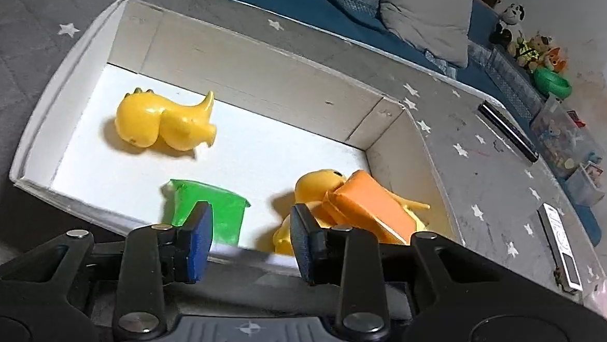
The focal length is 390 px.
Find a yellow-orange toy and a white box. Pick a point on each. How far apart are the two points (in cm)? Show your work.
Yellow-orange toy: pixel (146, 117), depth ≈ 25.7 cm
White box: pixel (287, 117), depth ≈ 36.6 cm
Offset across the image ≈ 10.6 cm
Depth offset = 36.6 - 25.7 = 10.9 cm
Distance = √(offset across the image² + depth offset²) = √(10.6² + 10.9²) = 15.2 cm
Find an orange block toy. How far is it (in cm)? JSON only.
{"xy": [362, 204], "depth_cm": 21.7}
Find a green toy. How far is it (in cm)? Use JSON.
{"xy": [229, 206], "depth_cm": 24.2}
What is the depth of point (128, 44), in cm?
30.9
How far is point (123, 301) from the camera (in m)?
0.067
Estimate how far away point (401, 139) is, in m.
0.352
